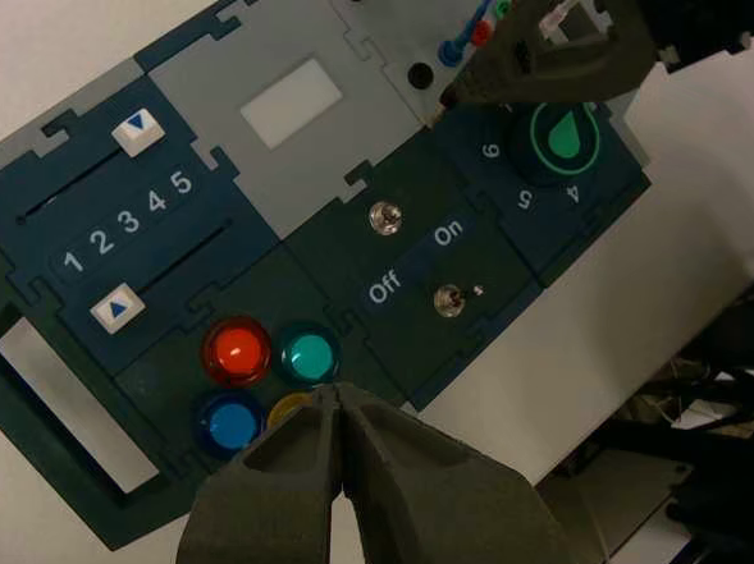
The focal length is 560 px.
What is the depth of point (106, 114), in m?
0.25
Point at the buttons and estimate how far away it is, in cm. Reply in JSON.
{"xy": [236, 351], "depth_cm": 24.5}
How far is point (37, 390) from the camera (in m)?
0.31
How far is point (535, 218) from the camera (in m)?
0.30
